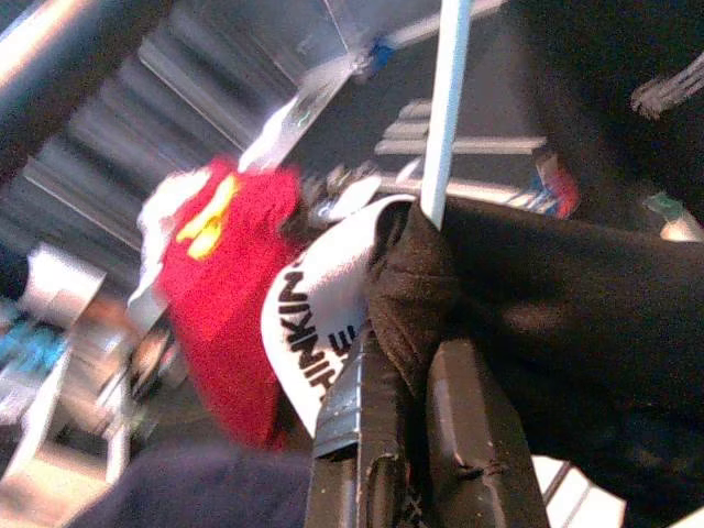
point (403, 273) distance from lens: 8.3 centimetres.
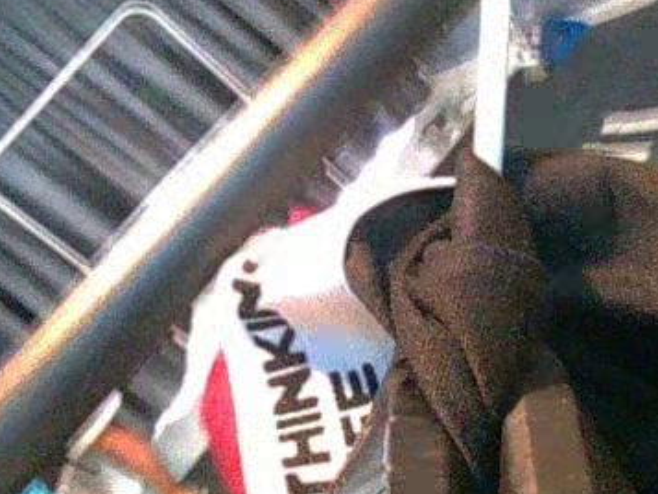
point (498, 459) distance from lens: 7.0 centimetres.
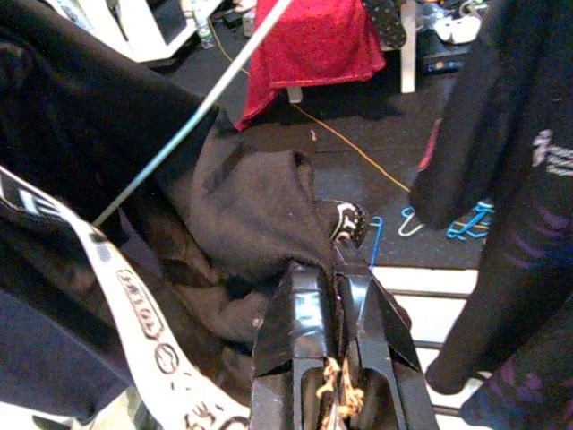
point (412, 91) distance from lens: 130.9 centimetres.
